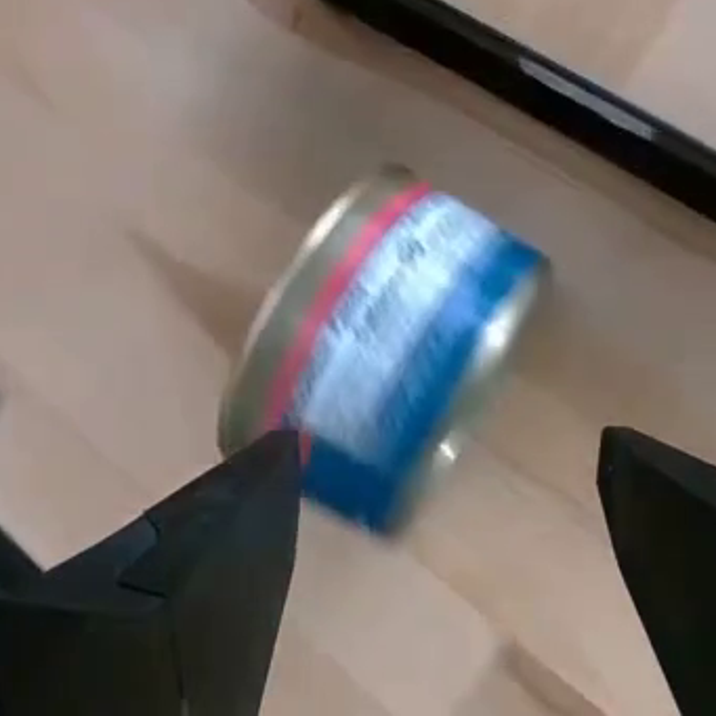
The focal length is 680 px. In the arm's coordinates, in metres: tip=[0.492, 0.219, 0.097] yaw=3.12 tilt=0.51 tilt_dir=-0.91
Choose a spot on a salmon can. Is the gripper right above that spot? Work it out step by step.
Salmon can: pixel (383, 349)
Going straight down, the gripper lands at: (539, 415)
Gap right in the picture: about -0.018 m
Gap up in the picture: about 0.018 m
Picture right, in the arm's axes = (cos(yaw), sin(yaw)) = (cos(3.12), sin(3.12)) = (-1.000, 0.022)
Picture up, in the arm's axes = (-sin(yaw), cos(yaw)) = (-0.022, -1.000)
Move = gap right * picture right + gap up * picture up = -0.018 * (-1.000, 0.022) + 0.018 * (-0.022, -1.000) = (0.018, -0.018) m
Target = tip + move = (0.492, 0.219) + (0.018, -0.018) = (0.510, 0.201) m
Distance to move = sqrt(0.018^2 + (-0.018)^2) = 0.025 m
Lined up (within 0.02 m)? 0.025 >= 0.02, so no
